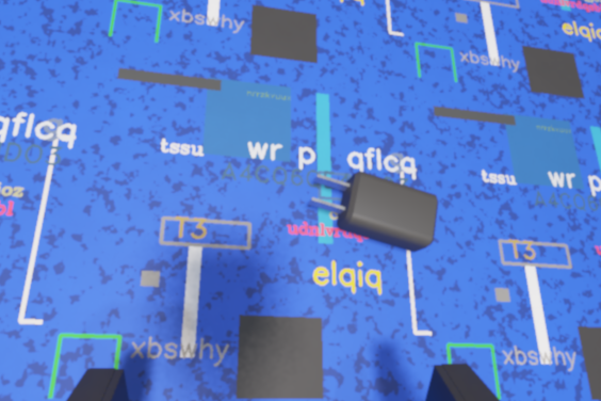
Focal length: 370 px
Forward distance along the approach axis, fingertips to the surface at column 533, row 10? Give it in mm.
roughly 202 millimetres

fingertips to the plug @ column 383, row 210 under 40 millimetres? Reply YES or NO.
NO

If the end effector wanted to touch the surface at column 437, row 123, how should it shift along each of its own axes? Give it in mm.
102 millimetres to the right, 60 millimetres up, 135 millimetres forward

